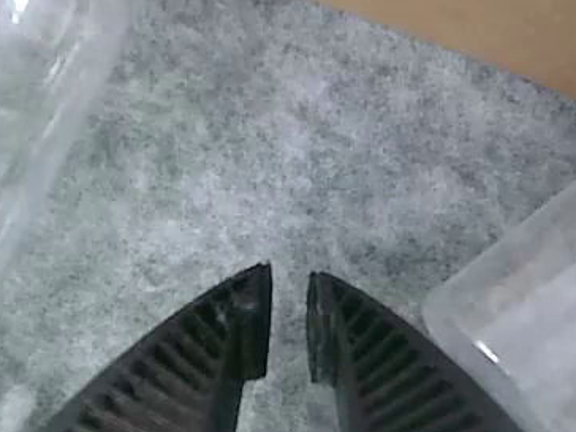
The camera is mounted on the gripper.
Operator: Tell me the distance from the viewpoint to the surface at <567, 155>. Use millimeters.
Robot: Depth: 141 millimetres.
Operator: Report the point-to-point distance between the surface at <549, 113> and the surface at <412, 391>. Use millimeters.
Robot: The distance is about 73 millimetres.
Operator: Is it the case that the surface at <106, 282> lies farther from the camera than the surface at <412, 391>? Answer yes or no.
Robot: yes
